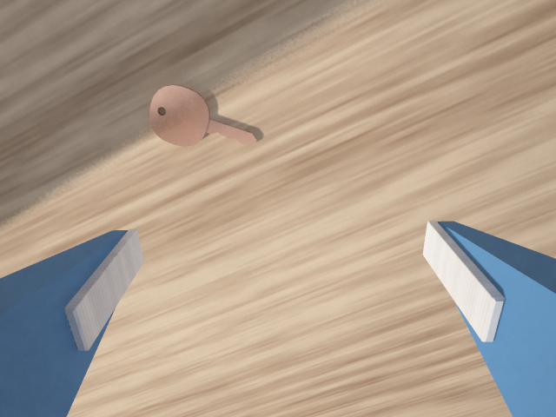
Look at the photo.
The spot at pixel column 391, row 244 closer than the key at column 188, row 118? Reply YES or NO. NO
hey which is further back, the spot at pixel column 199, row 261 or the spot at pixel column 304, row 115
Reply in plain English. The spot at pixel column 199, row 261 is deeper.
The key at column 188, row 118 is how far from the spot at pixel column 12, row 16, in centimeters? Reply in plain English. About 8.5 centimetres apart.
